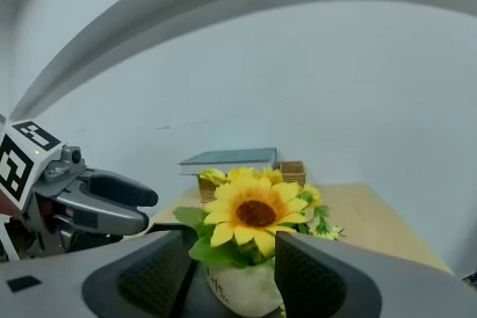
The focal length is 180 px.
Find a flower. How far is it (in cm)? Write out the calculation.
Position in the image: (251, 208)
Endpoints: (204, 205), (296, 223)
Span in the image = sqrt((296 - 204)^2 + (223 - 205)^2) = 94 px
Physical span ≈ 8.1 cm
Depth = focal length * physical span / span in the image = 180 * 8.1 / 94 = 15.5 cm
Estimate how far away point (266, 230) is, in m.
0.125
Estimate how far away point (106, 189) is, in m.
0.216
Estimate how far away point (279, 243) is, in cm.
10.1
